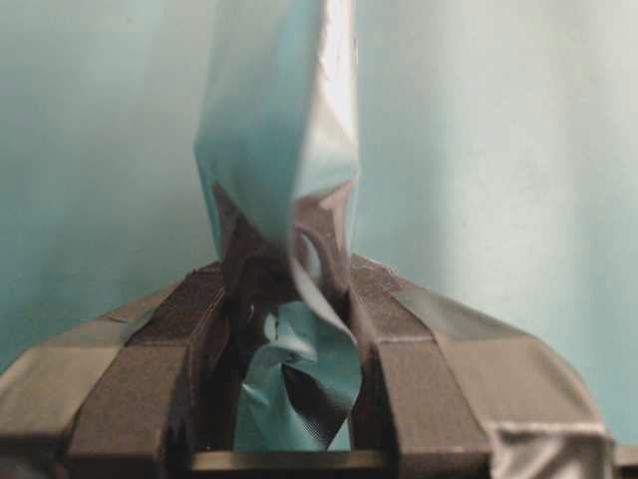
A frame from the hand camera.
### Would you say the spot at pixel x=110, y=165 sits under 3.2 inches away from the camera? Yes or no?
no

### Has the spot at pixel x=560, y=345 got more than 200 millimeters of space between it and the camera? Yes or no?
no

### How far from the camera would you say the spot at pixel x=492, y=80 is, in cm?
approx. 20.4 centimeters

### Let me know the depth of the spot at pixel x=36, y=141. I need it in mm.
approx. 171 millimeters

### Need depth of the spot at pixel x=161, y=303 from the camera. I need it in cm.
approx. 10.6 centimeters

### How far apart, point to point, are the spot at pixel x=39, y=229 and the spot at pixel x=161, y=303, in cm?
approx. 6.9 centimeters

